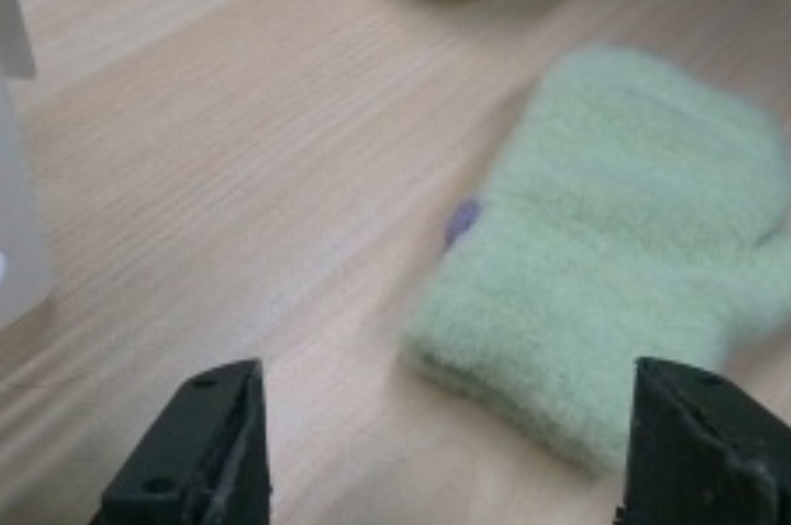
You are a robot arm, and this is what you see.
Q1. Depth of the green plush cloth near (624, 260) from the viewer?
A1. 170 millimeters

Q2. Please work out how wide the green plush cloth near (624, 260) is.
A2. 73 millimeters

